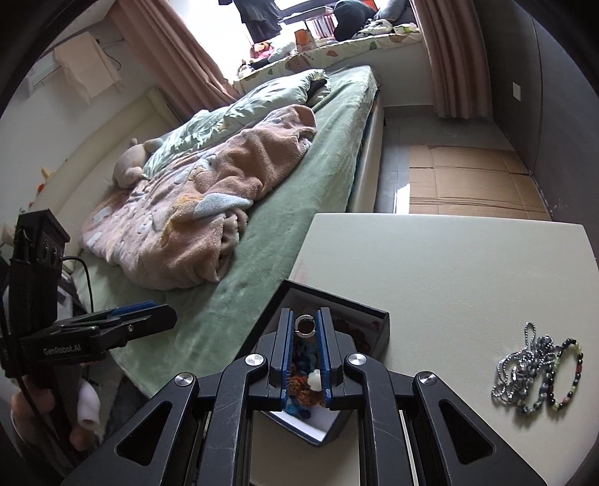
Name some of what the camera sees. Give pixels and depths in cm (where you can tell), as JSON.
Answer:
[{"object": "small silver ring", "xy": [305, 324]}, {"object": "black box", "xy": [380, 338], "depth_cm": 15.5}, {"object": "beaded bracelet", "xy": [567, 374]}, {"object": "silver chain", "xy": [520, 362]}]

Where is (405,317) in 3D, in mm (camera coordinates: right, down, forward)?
(101, 59, 207)

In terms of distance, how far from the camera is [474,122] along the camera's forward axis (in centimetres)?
102.8

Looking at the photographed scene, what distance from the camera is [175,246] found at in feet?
1.074

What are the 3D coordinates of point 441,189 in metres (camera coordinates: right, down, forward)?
(0.598, -0.293, 0.839)

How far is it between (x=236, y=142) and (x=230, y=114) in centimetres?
44.1

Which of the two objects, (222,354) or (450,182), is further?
(450,182)

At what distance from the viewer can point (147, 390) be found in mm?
259

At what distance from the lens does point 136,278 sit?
38.8 cm

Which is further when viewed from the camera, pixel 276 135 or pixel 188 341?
pixel 276 135

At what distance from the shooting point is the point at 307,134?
1.693ft

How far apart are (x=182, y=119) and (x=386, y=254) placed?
2497 millimetres

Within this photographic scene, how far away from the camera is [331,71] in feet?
3.774

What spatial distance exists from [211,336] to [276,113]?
61.4 cm

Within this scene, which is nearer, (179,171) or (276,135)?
(276,135)

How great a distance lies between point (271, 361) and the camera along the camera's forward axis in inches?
3.31

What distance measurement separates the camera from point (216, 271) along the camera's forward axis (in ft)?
1.112

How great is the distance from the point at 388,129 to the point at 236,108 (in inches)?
39.77
